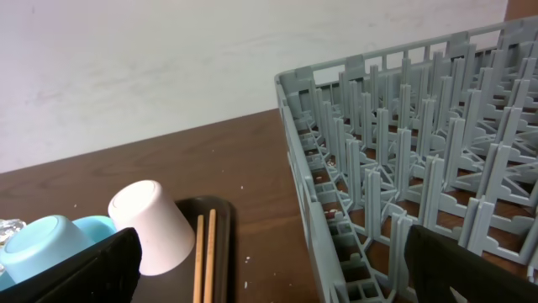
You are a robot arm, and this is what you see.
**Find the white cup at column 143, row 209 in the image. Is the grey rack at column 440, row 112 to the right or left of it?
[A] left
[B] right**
[B] right

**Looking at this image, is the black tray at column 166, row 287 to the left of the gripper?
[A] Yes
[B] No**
[A] Yes

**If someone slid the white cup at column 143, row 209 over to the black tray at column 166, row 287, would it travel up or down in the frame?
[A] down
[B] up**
[A] down

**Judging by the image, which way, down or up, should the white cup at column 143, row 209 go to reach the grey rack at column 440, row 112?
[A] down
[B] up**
[B] up

